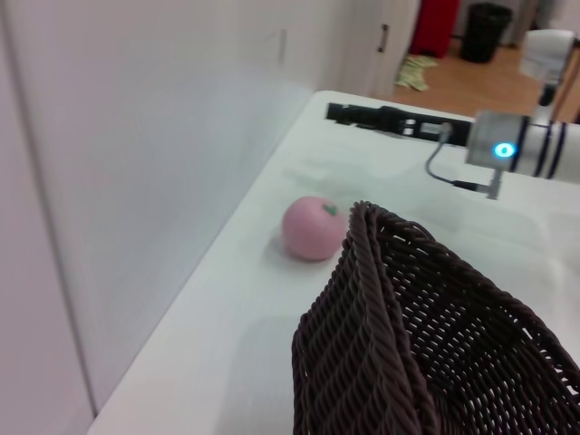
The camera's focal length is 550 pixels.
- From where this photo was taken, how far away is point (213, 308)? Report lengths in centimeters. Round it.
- ~49 cm
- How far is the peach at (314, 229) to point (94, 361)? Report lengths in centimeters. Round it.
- ~23 cm
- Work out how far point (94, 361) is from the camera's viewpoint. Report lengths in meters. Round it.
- ~0.37 m
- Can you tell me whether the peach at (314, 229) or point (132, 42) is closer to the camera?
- point (132, 42)
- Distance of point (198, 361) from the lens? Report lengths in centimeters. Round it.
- ~45 cm
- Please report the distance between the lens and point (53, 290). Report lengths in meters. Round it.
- ~0.31 m
